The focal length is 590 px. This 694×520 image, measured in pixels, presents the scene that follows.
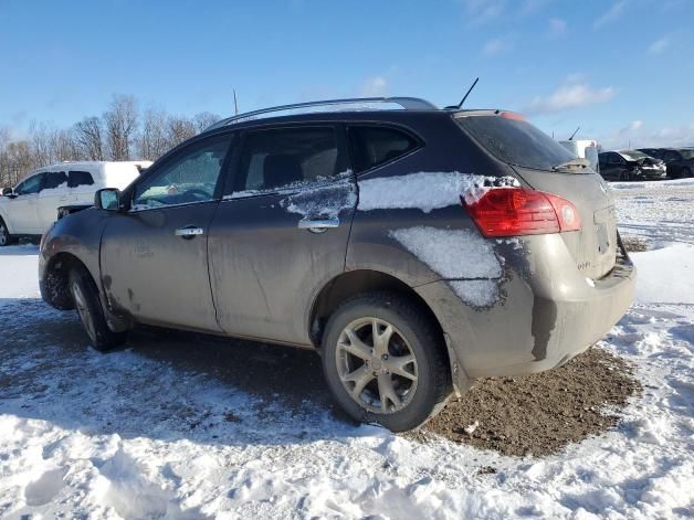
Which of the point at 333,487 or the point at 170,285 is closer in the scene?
the point at 333,487

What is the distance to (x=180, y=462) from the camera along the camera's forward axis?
294cm

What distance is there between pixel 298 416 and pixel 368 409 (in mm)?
476

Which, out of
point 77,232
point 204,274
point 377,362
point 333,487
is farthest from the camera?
point 77,232

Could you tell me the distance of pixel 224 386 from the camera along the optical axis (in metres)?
3.97

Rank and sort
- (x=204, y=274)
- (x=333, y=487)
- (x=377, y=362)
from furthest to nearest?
1. (x=204, y=274)
2. (x=377, y=362)
3. (x=333, y=487)

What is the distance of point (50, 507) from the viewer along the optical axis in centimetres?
263

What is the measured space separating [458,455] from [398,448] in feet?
0.99

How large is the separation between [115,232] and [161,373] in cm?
114

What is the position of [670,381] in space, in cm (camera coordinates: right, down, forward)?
(205, 77, 372)

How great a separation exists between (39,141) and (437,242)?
231 ft

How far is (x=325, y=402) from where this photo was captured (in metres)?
3.66

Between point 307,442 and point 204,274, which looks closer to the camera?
point 307,442

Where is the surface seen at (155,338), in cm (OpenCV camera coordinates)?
(-170, 69, 517)

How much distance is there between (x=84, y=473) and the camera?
9.40 feet

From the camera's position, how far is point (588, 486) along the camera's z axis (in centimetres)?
260

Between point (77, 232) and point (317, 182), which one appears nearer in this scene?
point (317, 182)

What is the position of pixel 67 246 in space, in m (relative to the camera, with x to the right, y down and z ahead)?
(-2.31, -0.11, 4.84)

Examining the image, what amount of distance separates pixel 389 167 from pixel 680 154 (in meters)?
30.5

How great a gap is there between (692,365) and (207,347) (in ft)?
11.8

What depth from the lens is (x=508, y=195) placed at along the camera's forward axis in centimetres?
279

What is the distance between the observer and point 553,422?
3304 millimetres

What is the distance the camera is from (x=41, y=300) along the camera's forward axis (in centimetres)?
681
